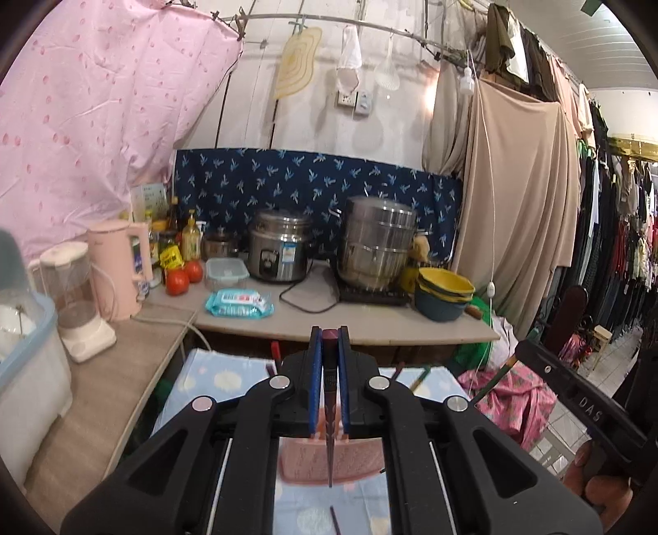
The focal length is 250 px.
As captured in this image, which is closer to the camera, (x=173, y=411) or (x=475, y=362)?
(x=173, y=411)

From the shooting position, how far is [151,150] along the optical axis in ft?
2.501

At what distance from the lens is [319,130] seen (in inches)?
44.45

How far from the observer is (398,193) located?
116.7 cm

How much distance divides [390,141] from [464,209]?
515 mm

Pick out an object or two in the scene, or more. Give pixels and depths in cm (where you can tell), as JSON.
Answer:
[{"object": "loose dark stick", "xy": [335, 519]}, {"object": "pink utensil basket", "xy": [357, 461], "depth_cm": 28.2}, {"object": "dark red chopstick", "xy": [329, 428]}, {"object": "green-tipped stick", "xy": [420, 378]}]

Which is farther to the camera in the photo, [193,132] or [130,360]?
[193,132]

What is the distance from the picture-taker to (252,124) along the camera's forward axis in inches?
42.29

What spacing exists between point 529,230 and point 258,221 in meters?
1.336

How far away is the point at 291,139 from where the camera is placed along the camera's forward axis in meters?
1.128

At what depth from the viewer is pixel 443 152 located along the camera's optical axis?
44.33 inches

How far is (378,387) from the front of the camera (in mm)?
75

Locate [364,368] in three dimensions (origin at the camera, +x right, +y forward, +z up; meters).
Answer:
(0.013, 0.091, -0.039)

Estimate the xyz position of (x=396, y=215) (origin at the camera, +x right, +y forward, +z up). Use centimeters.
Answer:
(22.3, 81.9, 17.5)

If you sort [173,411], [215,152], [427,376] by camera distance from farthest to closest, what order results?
[215,152] > [427,376] > [173,411]

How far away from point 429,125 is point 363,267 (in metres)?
0.951

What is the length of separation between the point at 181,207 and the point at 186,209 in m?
0.026

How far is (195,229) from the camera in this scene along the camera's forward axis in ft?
3.132
